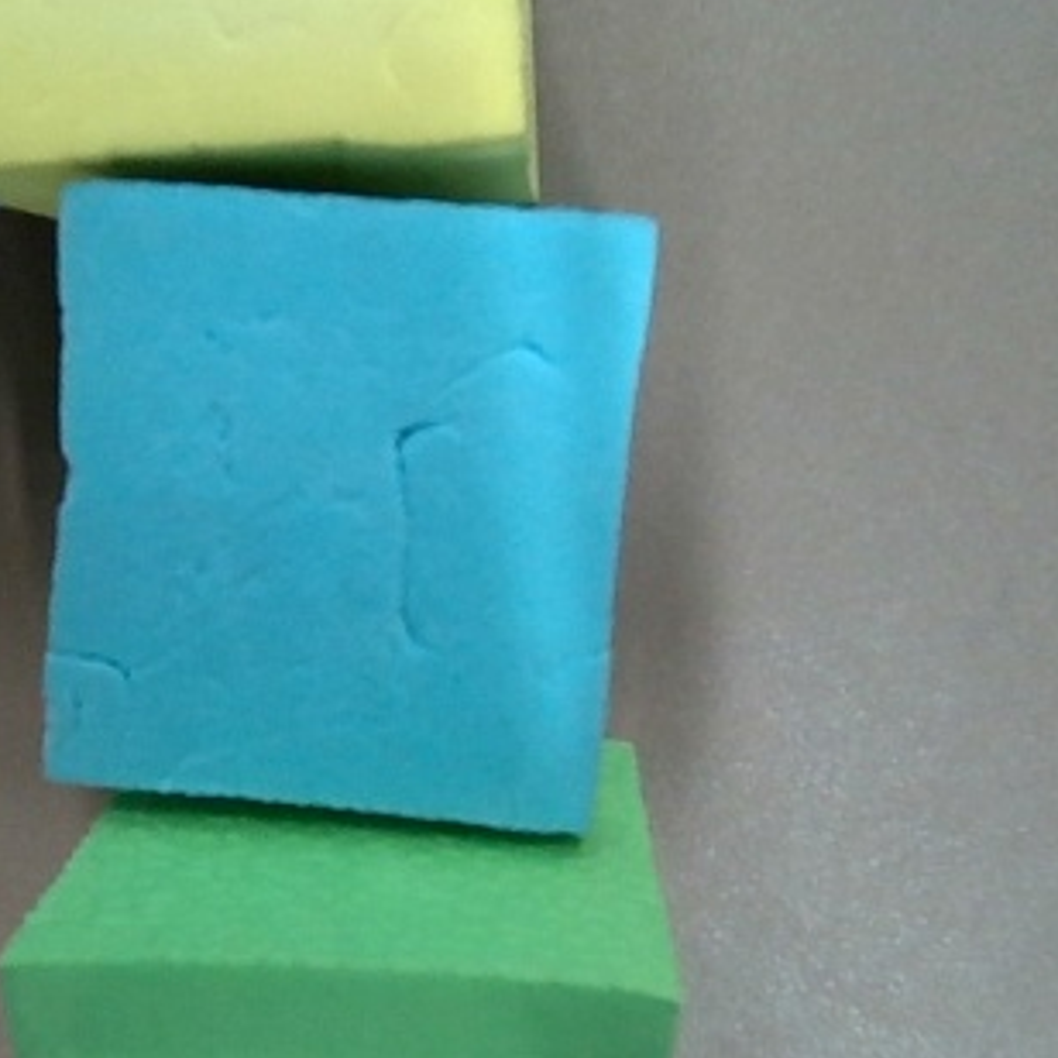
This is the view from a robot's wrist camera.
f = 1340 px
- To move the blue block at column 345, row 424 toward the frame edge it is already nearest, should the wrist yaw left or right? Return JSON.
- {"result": "right"}
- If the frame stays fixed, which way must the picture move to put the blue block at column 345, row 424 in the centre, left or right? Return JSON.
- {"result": "right"}
